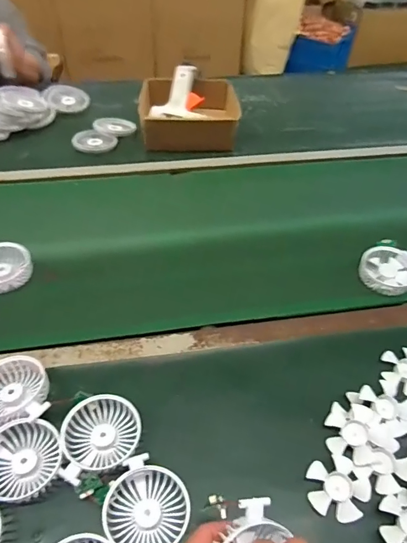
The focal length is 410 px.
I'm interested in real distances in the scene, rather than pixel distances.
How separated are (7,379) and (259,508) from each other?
36.8 centimetres

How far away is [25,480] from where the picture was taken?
1.513ft

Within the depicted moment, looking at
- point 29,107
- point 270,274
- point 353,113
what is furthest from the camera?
point 353,113

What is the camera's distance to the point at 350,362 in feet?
1.875

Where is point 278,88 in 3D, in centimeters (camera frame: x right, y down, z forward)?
(19.7, -47.1, 112.7)

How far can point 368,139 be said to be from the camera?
1018 millimetres

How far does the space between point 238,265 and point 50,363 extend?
1.288ft

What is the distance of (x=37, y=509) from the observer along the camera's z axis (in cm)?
44.5

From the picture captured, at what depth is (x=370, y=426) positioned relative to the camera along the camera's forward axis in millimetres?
494

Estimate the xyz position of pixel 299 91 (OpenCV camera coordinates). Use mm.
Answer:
(250, -460, 1118)

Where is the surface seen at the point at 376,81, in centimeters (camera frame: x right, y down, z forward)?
(47.4, -51.2, 117.5)

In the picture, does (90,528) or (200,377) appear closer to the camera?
(90,528)

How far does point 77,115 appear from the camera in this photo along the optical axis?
105.5cm

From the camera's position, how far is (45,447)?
486mm

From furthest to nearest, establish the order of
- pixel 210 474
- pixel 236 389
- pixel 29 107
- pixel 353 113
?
pixel 353 113 → pixel 29 107 → pixel 236 389 → pixel 210 474

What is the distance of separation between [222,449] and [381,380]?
24.4 centimetres

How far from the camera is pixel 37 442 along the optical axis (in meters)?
0.494

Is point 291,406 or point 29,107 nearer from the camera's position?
point 291,406

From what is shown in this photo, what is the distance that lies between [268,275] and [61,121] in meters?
0.629

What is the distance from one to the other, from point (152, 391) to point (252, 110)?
0.835m

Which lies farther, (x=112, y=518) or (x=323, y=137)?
(x=323, y=137)

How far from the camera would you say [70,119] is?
1.032 metres

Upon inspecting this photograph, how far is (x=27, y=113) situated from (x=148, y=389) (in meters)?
0.707
